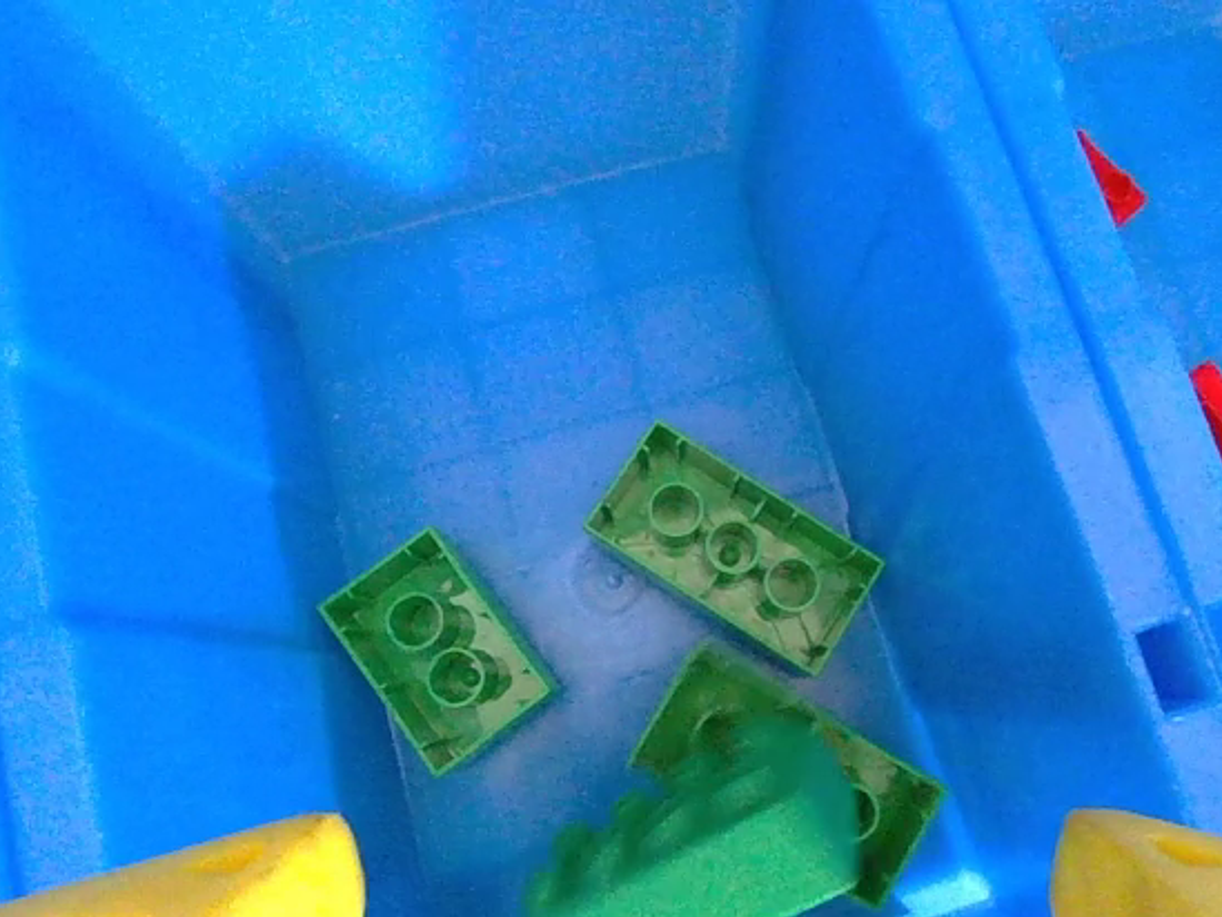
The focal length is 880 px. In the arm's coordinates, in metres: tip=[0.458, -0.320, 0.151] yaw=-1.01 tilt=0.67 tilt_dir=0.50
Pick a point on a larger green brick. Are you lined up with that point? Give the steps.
Larger green brick: at (717, 535)
Spot straight below the gripper: (682, 795)
Error right in the picture ≈ 0.008 m
Error up in the picture ≈ 0.056 m
Picture right, in the arm's axes = (cos(yaw), sin(yaw)) = (cos(-1.01), sin(-1.01)) = (0.532, -0.847)
Picture up, in the arm's axes = (-sin(yaw), cos(yaw)) = (0.847, 0.532)
Move = error right × picture right + error up × picture up = 0.008 × (0.532, -0.847) + 0.056 × (0.847, 0.532) = (0.052, 0.023) m
Goal = tip + move = (0.458, -0.320) + (0.052, 0.023) = (0.510, -0.297) m
Distance to move = √(0.052² + 0.023²) = 0.057 m
Lined up (within 0.02 m)? 0.057 ≥ 0.02, so no
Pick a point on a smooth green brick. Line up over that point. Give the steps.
Smooth green brick: at (722, 695)
Spot straight below the gripper: (682, 795)
Error right in the picture ≈ 0.009 m
Error up in the picture ≈ 0.022 m
Picture right, in the arm's axes = (cos(yaw), sin(yaw)) = (cos(-1.01), sin(-1.01)) = (0.532, -0.847)
Picture up, in the arm's axes = (-sin(yaw), cos(yaw)) = (0.847, 0.532)
Move = error right × picture right + error up × picture up = 0.009 × (0.532, -0.847) + 0.022 × (0.847, 0.532) = (0.023, 0.004) m
Goal = tip + move = (0.458, -0.320) + (0.023, 0.004) = (0.481, -0.316) m
Distance to move = √(0.023² + 0.004²) = 0.023 m
Already lined up (within 0.02 m)? 0.023 ≥ 0.02, so no
